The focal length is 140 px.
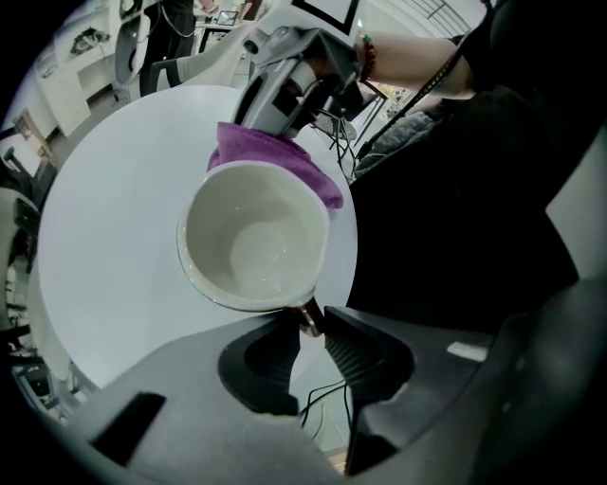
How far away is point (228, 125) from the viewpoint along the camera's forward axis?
0.09m

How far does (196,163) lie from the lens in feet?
0.70

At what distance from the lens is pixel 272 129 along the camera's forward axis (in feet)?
0.32

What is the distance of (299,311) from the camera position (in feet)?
0.33

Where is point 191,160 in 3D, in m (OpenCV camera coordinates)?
(-0.219, -0.156, 0.210)

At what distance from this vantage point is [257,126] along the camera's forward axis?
89 mm

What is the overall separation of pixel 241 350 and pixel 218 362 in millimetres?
12

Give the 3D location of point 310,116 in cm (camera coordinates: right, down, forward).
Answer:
(0.6, -13.4, 12.3)

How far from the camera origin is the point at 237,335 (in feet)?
0.21

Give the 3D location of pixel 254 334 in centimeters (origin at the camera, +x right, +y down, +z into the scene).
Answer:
(-2.7, 5.0, 6.6)

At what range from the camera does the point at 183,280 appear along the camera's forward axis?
15.9 cm

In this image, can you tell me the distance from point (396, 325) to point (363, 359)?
2.5cm

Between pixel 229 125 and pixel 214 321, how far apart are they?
22.3 cm

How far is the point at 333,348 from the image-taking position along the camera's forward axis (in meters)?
0.10

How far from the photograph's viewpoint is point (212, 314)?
16.3 centimetres
